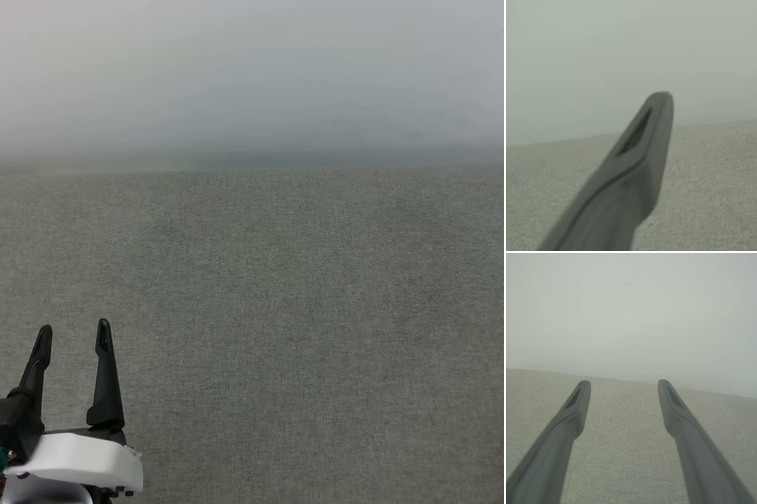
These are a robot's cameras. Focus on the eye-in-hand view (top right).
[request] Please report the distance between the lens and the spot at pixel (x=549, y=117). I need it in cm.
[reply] Its depth is about 83.3 centimeters.
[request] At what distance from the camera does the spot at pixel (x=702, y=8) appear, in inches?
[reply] Its depth is about 24.6 inches.
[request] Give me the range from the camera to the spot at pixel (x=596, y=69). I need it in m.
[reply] It's 0.747 meters away.
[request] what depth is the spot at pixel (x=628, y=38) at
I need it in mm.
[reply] Maybe 696 millimeters.
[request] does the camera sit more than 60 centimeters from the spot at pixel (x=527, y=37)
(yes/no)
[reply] yes
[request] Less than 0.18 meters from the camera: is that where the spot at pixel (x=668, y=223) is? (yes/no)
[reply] no
